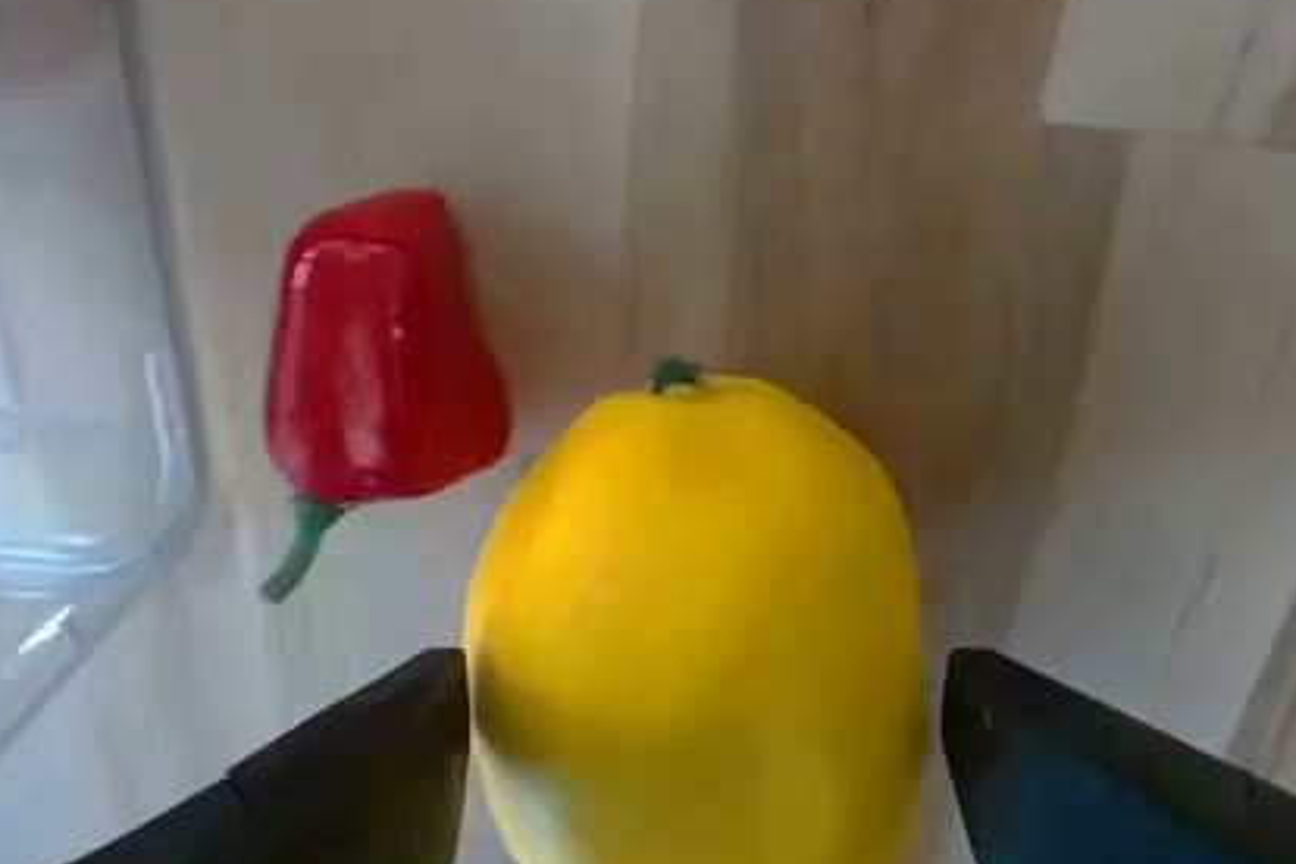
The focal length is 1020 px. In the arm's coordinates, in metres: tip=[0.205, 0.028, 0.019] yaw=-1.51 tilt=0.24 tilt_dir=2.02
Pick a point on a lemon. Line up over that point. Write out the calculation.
Lemon: pixel (696, 674)
Spot straight below the gripper: (720, 701)
Error right in the image ≈ 0.000 m
Error up in the image ≈ 0.012 m
Image right, in the arm's axes = (cos(yaw), sin(yaw)) = (cos(-1.51), sin(-1.51)) = (0.061, -0.998)
Image up, in the arm's axes = (-sin(yaw), cos(yaw)) = (0.998, 0.061)
Move = error right × image right + error up × image up = 0.000 × (0.061, -0.998) + 0.012 × (0.998, 0.061) = (0.012, 0.001) m
Target = tip + move = (0.205, 0.028) + (0.012, 0.001) = (0.217, 0.029) m
Length of the move = √(0.012² + 0.001²) = 0.012 m
Already lined up (within 0.02 m)? 0.012 < 0.02, so yes
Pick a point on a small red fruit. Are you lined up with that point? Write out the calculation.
Small red fruit: pixel (380, 352)
Spot straight below the gripper: (720, 701)
Error right in the image ≈ -0.040 m
Error up in the image ≈ 0.034 m
Image right, in the arm's axes = (cos(yaw), sin(yaw)) = (cos(-1.51), sin(-1.51)) = (0.061, -0.998)
Image up, in the arm's axes = (-sin(yaw), cos(yaw)) = (0.998, 0.061)
Move = error right × image right + error up × image up = -0.040 × (0.061, -0.998) + 0.034 × (0.998, 0.061) = (0.031, 0.042) m
Target = tip + move = (0.205, 0.028) + (0.031, 0.042) = (0.236, 0.070) m
Length of the move = √(0.031² + 0.042²) = 0.052 m
Lined up (within 0.02 m)? 0.052 ≥ 0.02, so no
